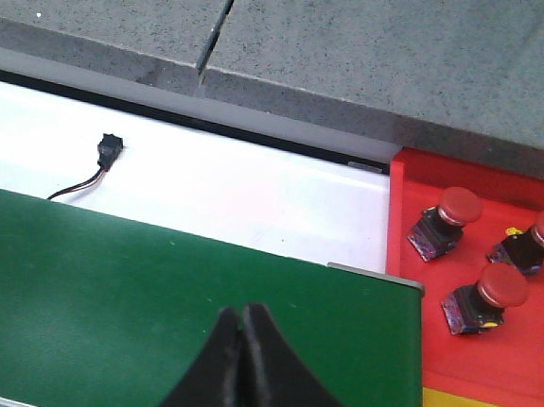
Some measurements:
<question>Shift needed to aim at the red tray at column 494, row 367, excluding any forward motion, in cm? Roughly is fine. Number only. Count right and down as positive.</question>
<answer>[+22, +19]</answer>
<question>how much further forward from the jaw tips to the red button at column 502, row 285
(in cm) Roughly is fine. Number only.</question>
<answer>22</answer>
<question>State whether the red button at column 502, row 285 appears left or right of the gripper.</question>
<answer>right</answer>
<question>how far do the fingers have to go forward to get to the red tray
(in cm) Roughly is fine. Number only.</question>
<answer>23</answer>
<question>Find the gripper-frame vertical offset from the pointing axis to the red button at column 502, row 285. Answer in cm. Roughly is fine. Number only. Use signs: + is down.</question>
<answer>+11</answer>
